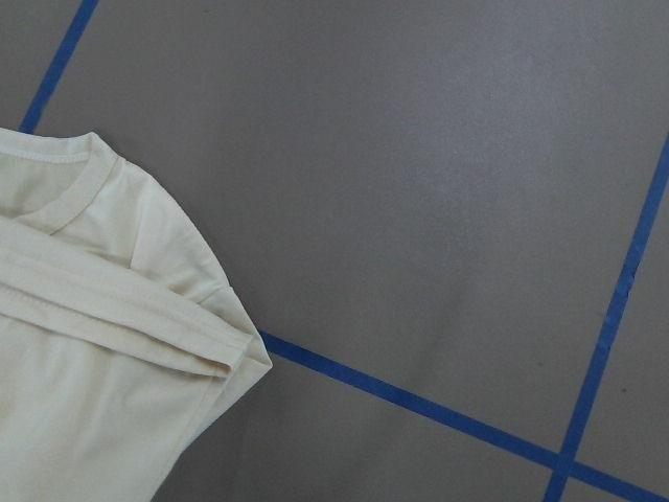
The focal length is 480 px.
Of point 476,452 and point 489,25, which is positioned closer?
point 476,452

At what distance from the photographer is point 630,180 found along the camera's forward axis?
0.321 meters

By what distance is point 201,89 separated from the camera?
0.319 meters

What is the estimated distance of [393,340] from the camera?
30.3 cm

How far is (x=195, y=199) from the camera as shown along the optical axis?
0.310 metres

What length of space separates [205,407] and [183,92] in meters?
0.201

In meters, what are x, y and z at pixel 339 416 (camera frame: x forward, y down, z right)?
(0.296, 0.103, 0.002)

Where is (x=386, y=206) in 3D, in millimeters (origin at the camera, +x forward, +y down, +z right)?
(313, -28, 33)

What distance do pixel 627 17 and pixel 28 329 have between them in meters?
0.446

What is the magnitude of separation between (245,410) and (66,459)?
107 millimetres

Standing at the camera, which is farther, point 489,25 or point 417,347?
point 489,25

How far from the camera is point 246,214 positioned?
31.0cm

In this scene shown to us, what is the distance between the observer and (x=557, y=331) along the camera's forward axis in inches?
12.07

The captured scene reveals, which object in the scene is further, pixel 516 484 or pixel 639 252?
pixel 639 252

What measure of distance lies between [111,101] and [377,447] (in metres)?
0.278

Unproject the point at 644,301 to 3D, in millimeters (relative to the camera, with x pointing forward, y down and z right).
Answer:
(311, 34, 199)

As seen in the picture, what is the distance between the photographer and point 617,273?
31.2 cm

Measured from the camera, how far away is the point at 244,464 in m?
0.291

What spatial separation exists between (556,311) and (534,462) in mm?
94

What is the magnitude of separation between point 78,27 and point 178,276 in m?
0.181

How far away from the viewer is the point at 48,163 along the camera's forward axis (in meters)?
0.307
